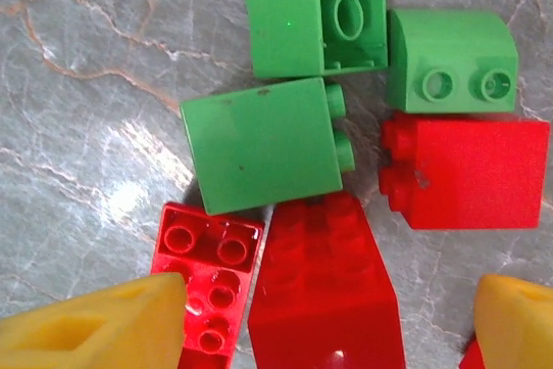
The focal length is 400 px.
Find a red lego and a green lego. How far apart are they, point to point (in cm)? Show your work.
Red lego: pixel (324, 327), depth ~ 8.2 cm
Green lego: pixel (316, 2), depth ~ 10.0 cm
Difference across the image ~ 7.3 cm
Depth difference = 10.0 - 8.2 = 1.8 cm
Total distance = sqrt(difference across the image**2 + depth difference**2) = sqrt(7.3**2 + 1.8**2) = 7.5 cm
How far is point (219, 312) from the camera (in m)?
0.129
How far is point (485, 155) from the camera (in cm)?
11.1
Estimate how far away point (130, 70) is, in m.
0.131
